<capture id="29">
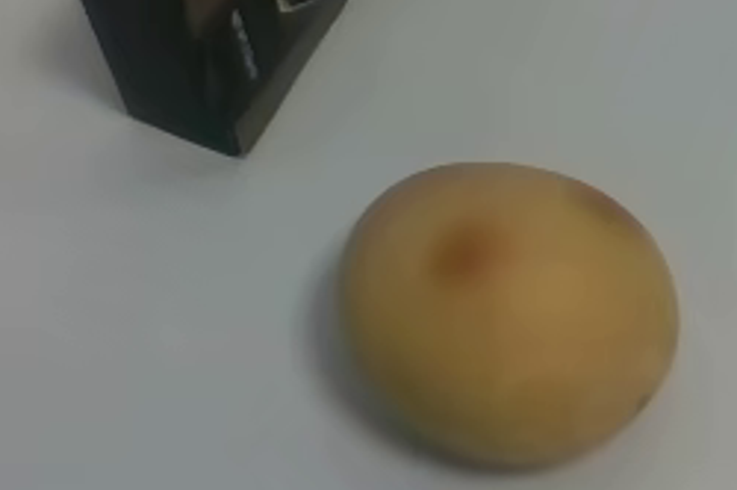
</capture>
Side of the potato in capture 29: right.
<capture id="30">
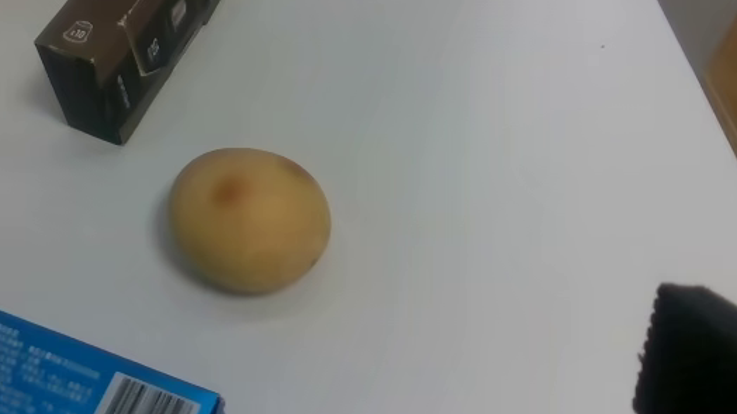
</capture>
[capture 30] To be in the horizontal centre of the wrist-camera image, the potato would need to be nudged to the right.
